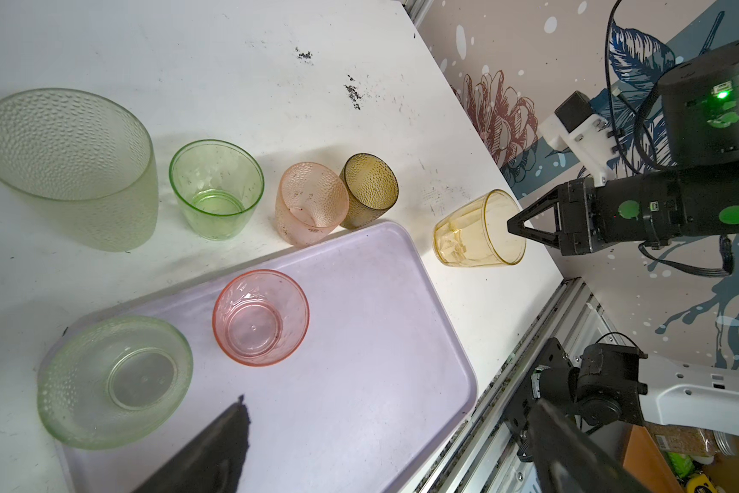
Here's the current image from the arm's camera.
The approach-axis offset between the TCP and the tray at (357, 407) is 156 millimeters.
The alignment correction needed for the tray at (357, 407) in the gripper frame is 33 millimeters to the left and 207 millimeters down.
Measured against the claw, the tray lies left.
